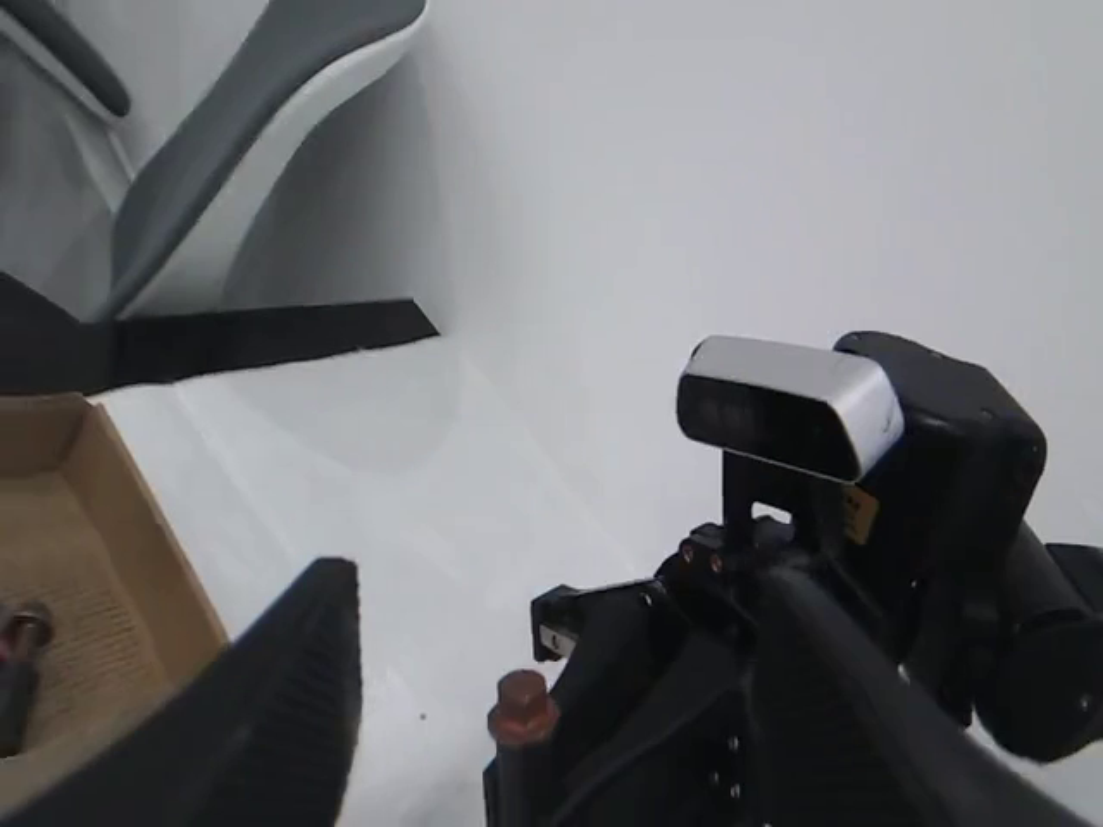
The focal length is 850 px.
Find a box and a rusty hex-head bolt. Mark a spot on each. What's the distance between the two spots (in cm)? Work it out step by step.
Box: pixel (90, 547), depth ≈ 42.8 cm
Rusty hex-head bolt: pixel (523, 719), depth ≈ 22.5 cm
Difference in the image plane ≈ 22.3 cm
Depth difference = 42.8 − 22.5 = 20.3 cm
Distance = √(difference in the image plane² + depth difference²) = √(22.3² + 20.3²) = 30.2 cm
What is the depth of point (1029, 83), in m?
0.46
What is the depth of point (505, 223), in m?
0.67
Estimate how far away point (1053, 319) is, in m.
0.47
